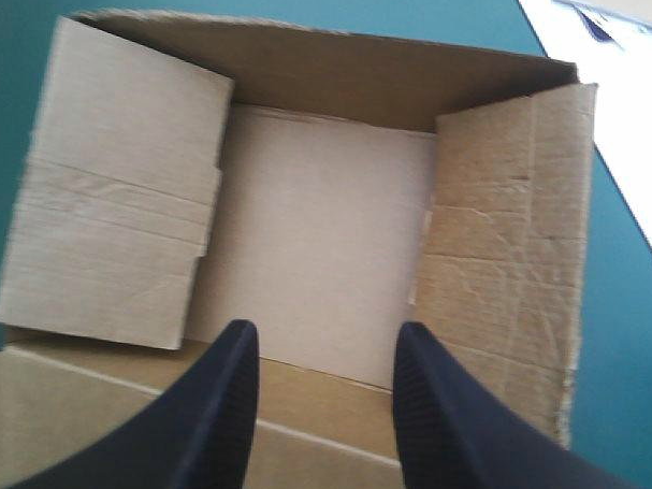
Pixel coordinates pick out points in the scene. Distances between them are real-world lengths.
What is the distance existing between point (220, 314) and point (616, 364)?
0.26 meters

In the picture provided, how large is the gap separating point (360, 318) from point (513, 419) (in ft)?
0.90

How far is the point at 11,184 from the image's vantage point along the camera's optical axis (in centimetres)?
41.6

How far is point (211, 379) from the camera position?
91mm

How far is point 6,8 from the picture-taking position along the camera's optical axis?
436mm

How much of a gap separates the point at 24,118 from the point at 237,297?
0.754 ft

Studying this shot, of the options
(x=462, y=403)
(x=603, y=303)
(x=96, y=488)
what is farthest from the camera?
(x=603, y=303)

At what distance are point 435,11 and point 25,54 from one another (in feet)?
1.08

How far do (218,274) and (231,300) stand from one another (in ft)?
0.07

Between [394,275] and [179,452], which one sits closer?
[179,452]

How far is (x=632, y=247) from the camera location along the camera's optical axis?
13.34 inches

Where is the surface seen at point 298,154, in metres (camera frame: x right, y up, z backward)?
(-0.020, 0.065, -0.378)

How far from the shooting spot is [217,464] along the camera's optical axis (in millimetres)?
83

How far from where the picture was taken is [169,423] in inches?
3.08

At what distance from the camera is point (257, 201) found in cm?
37.9

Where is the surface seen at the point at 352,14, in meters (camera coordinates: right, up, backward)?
(0.020, 0.170, -0.387)

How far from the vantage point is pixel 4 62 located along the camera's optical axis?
1.409 feet

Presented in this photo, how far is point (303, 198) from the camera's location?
1.226ft

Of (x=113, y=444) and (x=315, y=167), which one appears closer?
(x=113, y=444)

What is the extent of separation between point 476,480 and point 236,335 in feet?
0.18

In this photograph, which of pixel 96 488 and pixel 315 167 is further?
pixel 315 167

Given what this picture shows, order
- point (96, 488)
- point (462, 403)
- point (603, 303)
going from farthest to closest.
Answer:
point (603, 303), point (462, 403), point (96, 488)

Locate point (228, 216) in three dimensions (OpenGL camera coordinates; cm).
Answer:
(-7.1, 2.0, -38.1)
